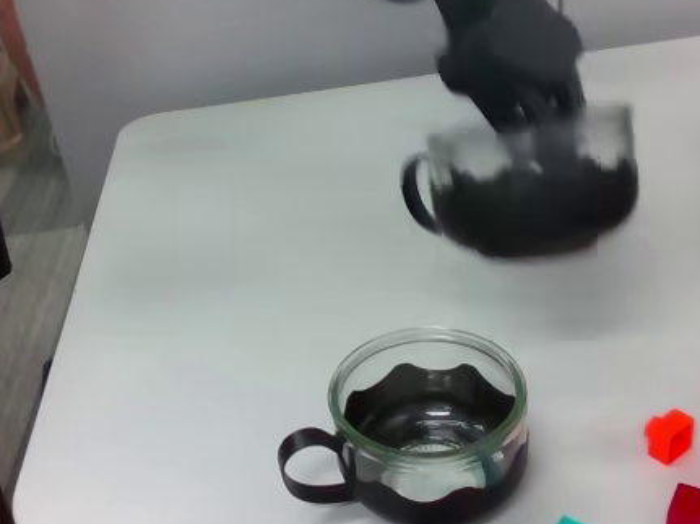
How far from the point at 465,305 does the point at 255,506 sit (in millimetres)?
155

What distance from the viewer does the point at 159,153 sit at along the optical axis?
677 millimetres

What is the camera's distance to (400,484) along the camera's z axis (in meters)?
0.365

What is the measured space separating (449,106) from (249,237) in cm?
18.9

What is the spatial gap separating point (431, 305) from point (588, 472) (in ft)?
0.427

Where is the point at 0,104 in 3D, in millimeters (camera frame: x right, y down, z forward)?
(-854, -386, 2380)

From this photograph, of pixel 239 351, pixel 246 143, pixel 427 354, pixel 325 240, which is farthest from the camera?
pixel 246 143

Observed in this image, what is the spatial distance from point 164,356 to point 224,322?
0.121ft

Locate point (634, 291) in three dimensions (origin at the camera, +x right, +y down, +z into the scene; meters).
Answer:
(0.138, 0.014, 0.489)

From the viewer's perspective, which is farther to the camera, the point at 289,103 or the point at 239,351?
the point at 289,103

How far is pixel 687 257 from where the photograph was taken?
506 mm

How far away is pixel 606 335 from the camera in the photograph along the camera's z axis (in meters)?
0.464

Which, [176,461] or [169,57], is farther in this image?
[169,57]

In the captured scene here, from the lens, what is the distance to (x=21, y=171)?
7.708 feet

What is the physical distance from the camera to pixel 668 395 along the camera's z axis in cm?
42.9

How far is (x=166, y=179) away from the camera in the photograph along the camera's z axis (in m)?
0.646

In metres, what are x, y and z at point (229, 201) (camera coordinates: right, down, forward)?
(-0.075, -0.038, 0.610)

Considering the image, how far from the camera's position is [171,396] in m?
0.465

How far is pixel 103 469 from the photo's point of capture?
1.411 ft

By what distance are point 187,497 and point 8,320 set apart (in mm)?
1547

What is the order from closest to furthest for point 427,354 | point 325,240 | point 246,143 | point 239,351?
1. point 427,354
2. point 239,351
3. point 325,240
4. point 246,143

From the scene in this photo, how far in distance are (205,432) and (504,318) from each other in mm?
154

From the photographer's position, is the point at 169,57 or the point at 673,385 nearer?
the point at 673,385
